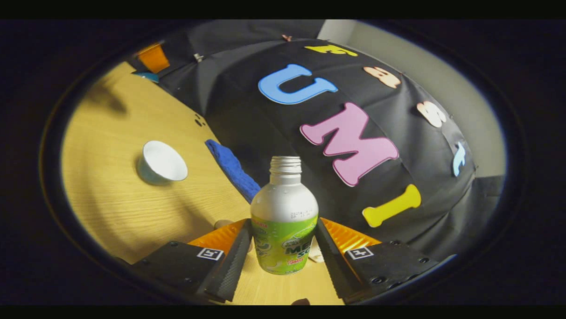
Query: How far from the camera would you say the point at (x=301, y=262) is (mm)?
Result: Approximately 111 mm
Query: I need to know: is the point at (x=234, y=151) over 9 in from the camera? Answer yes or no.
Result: Yes
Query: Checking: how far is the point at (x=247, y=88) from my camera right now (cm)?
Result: Approximately 53.8 cm
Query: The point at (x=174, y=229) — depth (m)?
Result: Approximately 0.106 m
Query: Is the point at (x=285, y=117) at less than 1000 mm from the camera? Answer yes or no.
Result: Yes
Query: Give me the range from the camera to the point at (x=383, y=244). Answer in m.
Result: Approximately 0.059 m
